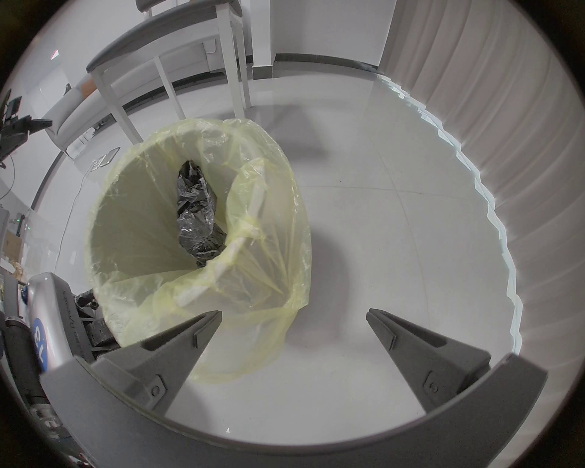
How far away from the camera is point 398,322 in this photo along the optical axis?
65 millimetres

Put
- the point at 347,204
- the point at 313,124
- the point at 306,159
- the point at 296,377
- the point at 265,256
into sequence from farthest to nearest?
the point at 313,124, the point at 306,159, the point at 347,204, the point at 296,377, the point at 265,256

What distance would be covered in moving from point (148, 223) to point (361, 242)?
1.377 ft

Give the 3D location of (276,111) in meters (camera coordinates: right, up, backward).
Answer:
(-0.070, 0.550, -0.597)

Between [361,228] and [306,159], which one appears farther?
[306,159]

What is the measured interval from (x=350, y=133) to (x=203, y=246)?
2.136ft

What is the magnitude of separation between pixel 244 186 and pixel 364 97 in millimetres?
1142

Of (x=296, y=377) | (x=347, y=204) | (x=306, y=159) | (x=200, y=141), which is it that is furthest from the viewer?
(x=306, y=159)

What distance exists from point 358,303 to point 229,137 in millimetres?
368

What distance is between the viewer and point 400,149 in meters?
0.531

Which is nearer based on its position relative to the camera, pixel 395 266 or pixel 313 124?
pixel 395 266

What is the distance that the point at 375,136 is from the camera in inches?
21.70

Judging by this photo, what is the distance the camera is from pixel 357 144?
0.516 meters

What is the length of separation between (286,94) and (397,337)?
1.023 metres

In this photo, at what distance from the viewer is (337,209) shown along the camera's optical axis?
39.8 centimetres

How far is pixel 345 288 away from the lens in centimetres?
32.2

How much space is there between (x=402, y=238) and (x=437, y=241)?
140mm

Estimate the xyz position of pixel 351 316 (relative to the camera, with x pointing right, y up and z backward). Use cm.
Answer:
(12.4, -17.2, -29.8)

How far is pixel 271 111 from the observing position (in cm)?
59.6

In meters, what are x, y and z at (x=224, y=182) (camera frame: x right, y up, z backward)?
(-0.090, 0.068, -0.194)

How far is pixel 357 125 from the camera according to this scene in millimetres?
577

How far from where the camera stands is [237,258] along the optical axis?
0.320 ft

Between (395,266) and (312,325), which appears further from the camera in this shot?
(395,266)
